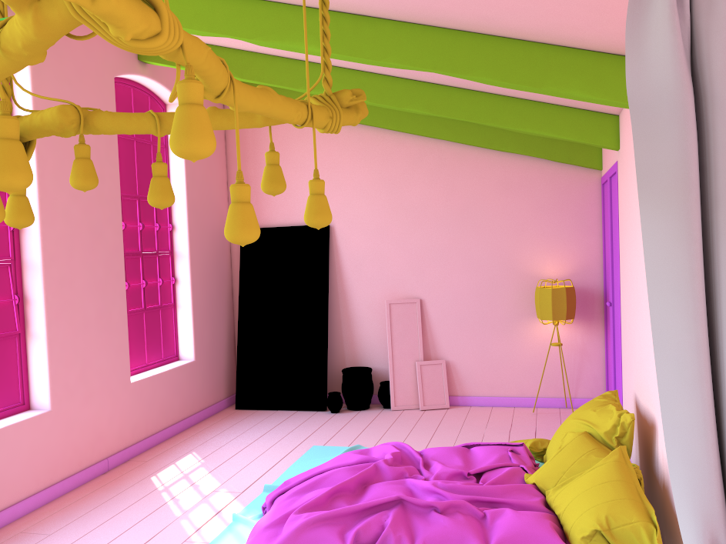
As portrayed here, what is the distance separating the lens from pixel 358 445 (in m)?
6.49

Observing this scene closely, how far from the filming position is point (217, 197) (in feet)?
27.5

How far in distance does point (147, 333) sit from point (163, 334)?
0.32 meters

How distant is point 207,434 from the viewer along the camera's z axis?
7214mm

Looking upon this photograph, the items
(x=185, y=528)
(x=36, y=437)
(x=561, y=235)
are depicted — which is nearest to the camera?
(x=185, y=528)

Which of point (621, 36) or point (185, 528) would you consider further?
point (185, 528)

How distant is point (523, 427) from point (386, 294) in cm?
226

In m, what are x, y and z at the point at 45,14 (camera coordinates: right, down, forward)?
(-0.66, -0.54, 1.43)

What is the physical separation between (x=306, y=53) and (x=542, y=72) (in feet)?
7.02

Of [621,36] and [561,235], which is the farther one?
[561,235]

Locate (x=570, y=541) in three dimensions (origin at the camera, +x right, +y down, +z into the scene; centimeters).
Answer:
(110, 143, 359)

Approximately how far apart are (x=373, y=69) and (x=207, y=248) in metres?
3.18

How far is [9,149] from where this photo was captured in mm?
1562

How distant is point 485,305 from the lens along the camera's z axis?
7895mm

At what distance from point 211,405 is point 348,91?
610 centimetres

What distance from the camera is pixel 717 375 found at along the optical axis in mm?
1878

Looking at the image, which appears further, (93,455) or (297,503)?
(93,455)

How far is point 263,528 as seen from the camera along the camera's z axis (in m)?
4.00

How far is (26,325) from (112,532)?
183 centimetres

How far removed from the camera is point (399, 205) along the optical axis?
319 inches

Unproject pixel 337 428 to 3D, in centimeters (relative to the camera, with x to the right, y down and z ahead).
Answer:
(-27, 166, 725)

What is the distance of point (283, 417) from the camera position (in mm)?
7797

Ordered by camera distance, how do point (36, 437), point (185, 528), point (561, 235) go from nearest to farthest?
1. point (185, 528)
2. point (36, 437)
3. point (561, 235)
